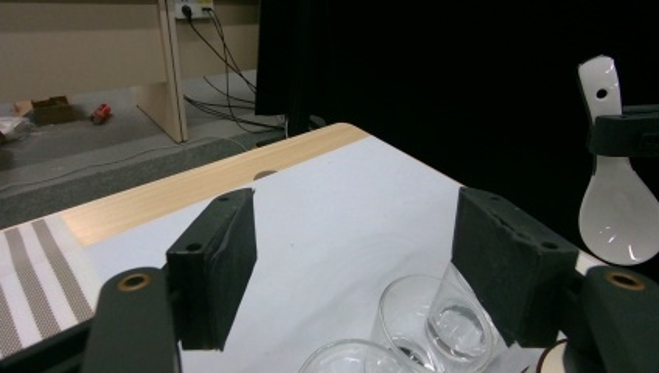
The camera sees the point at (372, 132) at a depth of 148.7cm.
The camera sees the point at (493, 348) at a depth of 20.6cm.
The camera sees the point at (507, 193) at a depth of 112.2cm.
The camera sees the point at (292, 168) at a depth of 48.6cm.
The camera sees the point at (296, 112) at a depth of 163.7cm.
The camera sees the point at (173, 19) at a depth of 140.8cm.
